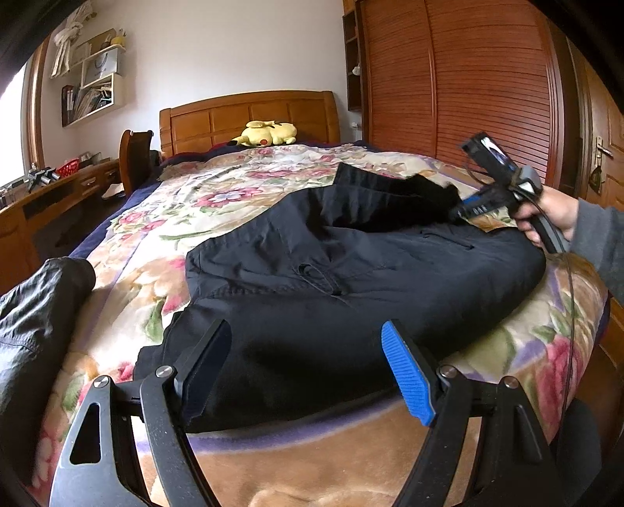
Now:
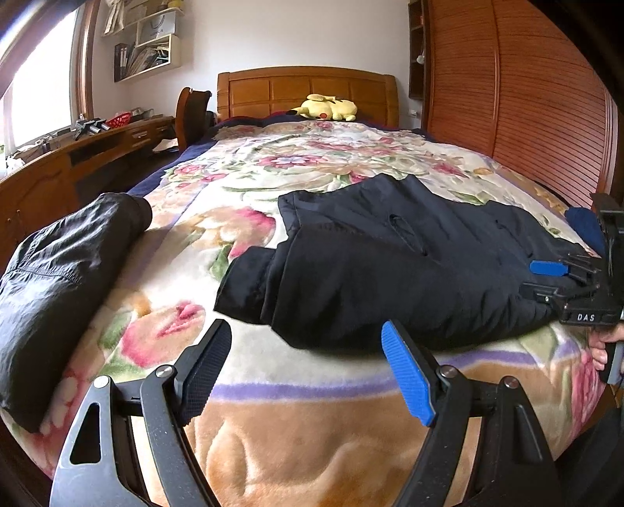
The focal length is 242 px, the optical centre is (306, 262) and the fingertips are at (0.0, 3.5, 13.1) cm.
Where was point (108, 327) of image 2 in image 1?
[67, 391]
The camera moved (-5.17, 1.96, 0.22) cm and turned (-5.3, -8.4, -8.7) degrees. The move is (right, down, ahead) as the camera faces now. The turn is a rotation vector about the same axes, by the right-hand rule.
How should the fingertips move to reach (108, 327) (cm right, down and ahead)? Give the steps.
Same point in image 1: (67, 391)
Lens distortion: too large to triangulate
Estimated depth ~ 16.9 cm
Right of the camera ~ -19.2 cm
Down from the camera ~ 6.3 cm
From the fingertips = (right, down, depth) - fingertips = (-19.2, 6.3, 16.9) - (0.0, 3.5, 13.1) = (-19.2, 2.8, 3.8) cm
Would closing now pinch that exact spot? no
